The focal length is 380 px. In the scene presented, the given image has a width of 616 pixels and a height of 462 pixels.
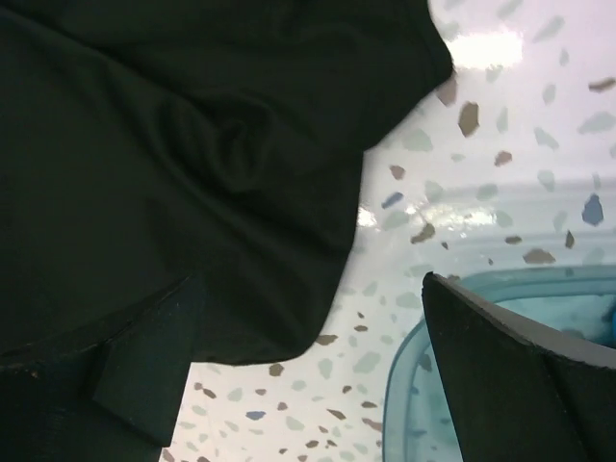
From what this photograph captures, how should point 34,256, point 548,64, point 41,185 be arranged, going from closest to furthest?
point 548,64 < point 41,185 < point 34,256

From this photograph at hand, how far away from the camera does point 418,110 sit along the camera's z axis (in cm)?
23.8

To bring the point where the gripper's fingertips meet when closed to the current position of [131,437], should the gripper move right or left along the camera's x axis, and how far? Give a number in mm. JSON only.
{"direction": "left", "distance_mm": 43}

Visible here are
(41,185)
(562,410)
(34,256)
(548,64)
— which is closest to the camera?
(562,410)

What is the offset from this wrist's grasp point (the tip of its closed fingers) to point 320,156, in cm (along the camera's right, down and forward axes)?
(0.5, -7.2, 10.6)

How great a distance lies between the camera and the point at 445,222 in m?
0.262

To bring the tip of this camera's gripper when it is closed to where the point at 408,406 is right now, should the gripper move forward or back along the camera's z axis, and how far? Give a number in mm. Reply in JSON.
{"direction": "forward", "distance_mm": 79}

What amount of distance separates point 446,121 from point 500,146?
0.126 feet

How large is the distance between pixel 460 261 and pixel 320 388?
164mm

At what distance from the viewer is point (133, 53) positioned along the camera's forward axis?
0.246 metres

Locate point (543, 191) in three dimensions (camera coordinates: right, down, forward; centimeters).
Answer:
(14.8, -3.0, 24.5)

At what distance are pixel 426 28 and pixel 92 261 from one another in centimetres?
30.4

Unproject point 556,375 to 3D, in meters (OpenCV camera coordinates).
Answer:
(0.043, 0.025, 0.066)

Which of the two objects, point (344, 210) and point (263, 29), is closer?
point (263, 29)

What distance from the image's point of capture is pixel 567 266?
26.0 centimetres

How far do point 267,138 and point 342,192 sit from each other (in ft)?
0.207

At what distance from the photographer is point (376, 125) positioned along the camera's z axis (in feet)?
0.795

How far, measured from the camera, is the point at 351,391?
1.074ft

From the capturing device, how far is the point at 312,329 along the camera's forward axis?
30.8 cm

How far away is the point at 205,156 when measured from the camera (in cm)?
26.6

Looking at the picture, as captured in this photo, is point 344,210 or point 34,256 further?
point 34,256

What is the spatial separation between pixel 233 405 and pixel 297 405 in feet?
0.205

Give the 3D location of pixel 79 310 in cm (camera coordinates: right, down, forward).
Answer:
(-21.2, 6.6, 33.7)

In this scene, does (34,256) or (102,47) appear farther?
(34,256)

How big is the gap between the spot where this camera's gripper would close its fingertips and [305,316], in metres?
0.161

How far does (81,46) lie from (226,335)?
23.7cm

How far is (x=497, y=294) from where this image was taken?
0.901ft
